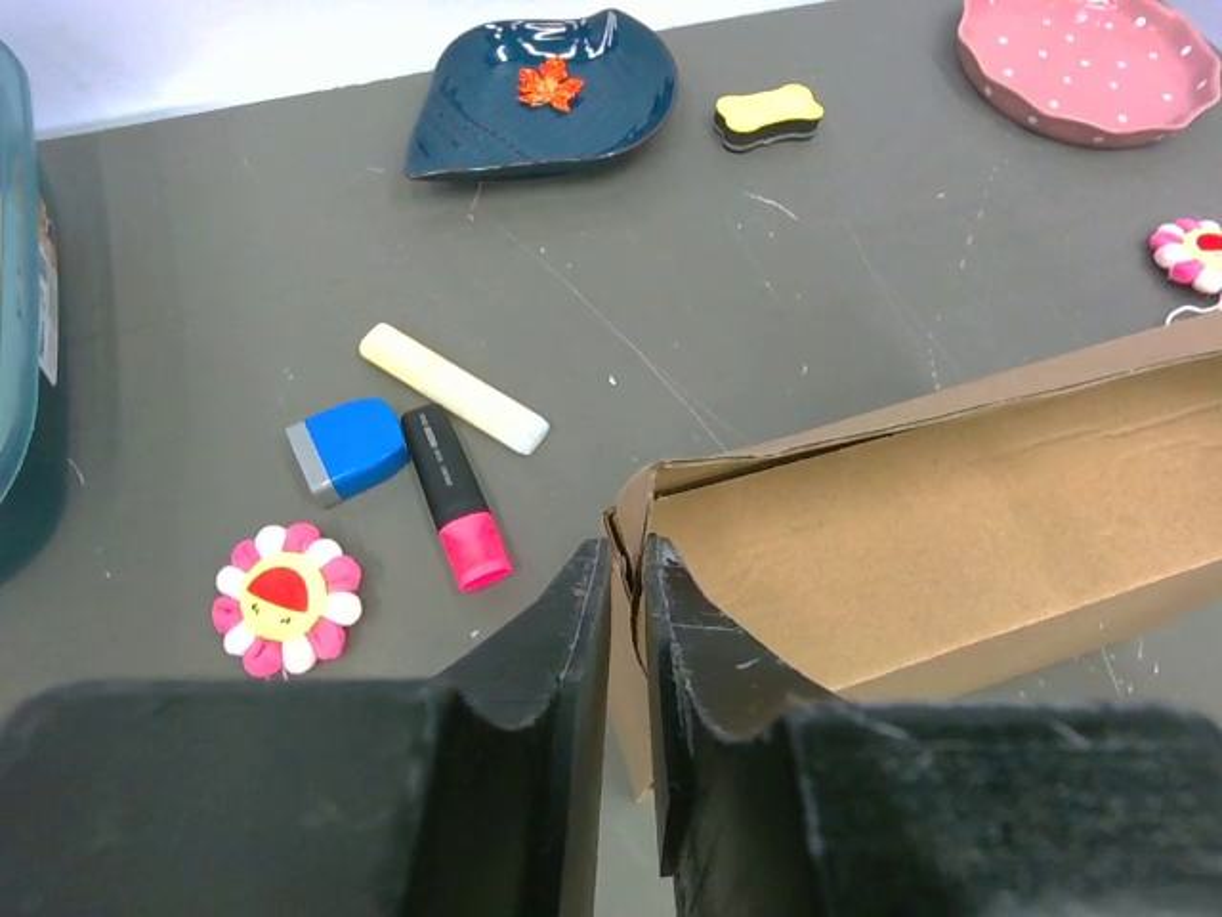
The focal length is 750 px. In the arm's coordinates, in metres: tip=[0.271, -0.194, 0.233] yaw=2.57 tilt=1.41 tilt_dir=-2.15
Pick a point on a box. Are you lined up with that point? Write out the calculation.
Box: at (948, 543)
Where the gripper would land, going straight down: (599, 747)
Offset right in the picture ≈ 0.085 m
Offset up in the picture ≈ 0.021 m
Picture right, in the arm's axes = (cos(yaw), sin(yaw)) = (cos(2.57), sin(2.57)) = (-0.841, 0.541)
Picture up, in the arm's axes = (-sin(yaw), cos(yaw)) = (-0.541, -0.841)
Move = offset right · picture right + offset up · picture up = 0.085 · (-0.841, 0.541) + 0.021 · (-0.541, -0.841) = (-0.083, 0.028) m
Goal = tip + move = (0.271, -0.194) + (-0.083, 0.028) = (0.188, -0.166) m
Distance to move = √((-0.083)² + 0.028²) = 0.088 m
Lined up (within 0.02 m)? 0.088 ≥ 0.02, so no
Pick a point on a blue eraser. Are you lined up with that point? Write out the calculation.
Blue eraser: at (350, 447)
Where the gripper would land, going straight down: (599, 747)
Offset right in the picture ≈ -0.130 m
Offset up in the picture ≈ 0.137 m
Picture right, in the arm's axes = (cos(yaw), sin(yaw)) = (cos(2.57), sin(2.57)) = (-0.841, 0.541)
Picture up, in the arm's axes = (-sin(yaw), cos(yaw)) = (-0.541, -0.841)
Move = offset right · picture right + offset up · picture up = -0.130 · (-0.841, 0.541) + 0.137 · (-0.541, -0.841) = (0.035, -0.186) m
Goal = tip + move = (0.271, -0.194) + (0.035, -0.186) = (0.306, -0.380) m
Distance to move = √(0.035² + (-0.186)²) = 0.189 m
Lined up (within 0.02 m)? 0.189 ≥ 0.02, so no
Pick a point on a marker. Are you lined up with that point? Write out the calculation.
Marker: at (468, 533)
Where the gripper would land, going straight down: (599, 747)
Offset right in the picture ≈ -0.066 m
Offset up in the picture ≈ 0.093 m
Picture right, in the arm's axes = (cos(yaw), sin(yaw)) = (cos(2.57), sin(2.57)) = (-0.841, 0.541)
Picture up, in the arm's axes = (-sin(yaw), cos(yaw)) = (-0.541, -0.841)
Move = offset right · picture right + offset up · picture up = -0.066 · (-0.841, 0.541) + 0.093 · (-0.541, -0.841) = (0.005, -0.114) m
Goal = tip + move = (0.271, -0.194) + (0.005, -0.114) = (0.276, -0.308) m
Distance to move = √(0.005² + (-0.114)²) = 0.114 m
Lined up (within 0.02 m)? 0.114 ≥ 0.02, so no
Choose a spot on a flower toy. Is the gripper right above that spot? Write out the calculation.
Flower toy: at (287, 606)
Where the gripper would land, going straight down: (599, 747)
Offset right in the picture ≈ -0.144 m
Offset up in the picture ≈ 0.055 m
Picture right, in the arm's axes = (cos(yaw), sin(yaw)) = (cos(2.57), sin(2.57)) = (-0.841, 0.541)
Picture up, in the arm's axes = (-sin(yaw), cos(yaw)) = (-0.541, -0.841)
Move = offset right · picture right + offset up · picture up = -0.144 · (-0.841, 0.541) + 0.055 · (-0.541, -0.841) = (0.091, -0.124) m
Goal = tip + move = (0.271, -0.194) + (0.091, -0.124) = (0.362, -0.318) m
Distance to move = √(0.091² + (-0.124)²) = 0.154 m
Lined up (within 0.02 m)? 0.154 ≥ 0.02, so no
